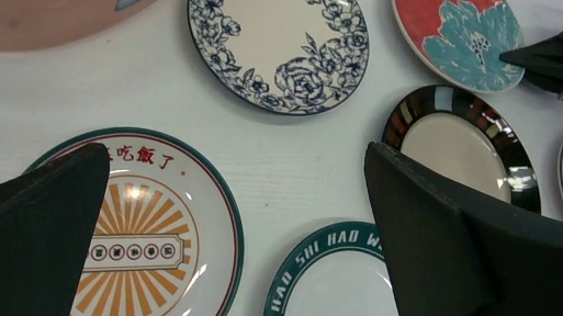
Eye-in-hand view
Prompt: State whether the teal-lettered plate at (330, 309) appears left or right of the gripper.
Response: Right, that's it.

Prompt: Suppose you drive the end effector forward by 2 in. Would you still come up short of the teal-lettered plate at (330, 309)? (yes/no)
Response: No.

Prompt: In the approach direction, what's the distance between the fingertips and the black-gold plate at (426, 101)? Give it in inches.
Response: About 9.4 in along the axis.

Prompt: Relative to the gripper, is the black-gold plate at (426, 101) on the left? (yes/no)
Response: No.

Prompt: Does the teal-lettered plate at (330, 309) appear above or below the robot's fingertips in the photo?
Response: The teal-lettered plate at (330, 309) appears below the robot's fingertips in the photo.

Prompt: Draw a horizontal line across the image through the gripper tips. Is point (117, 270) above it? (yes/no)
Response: No.

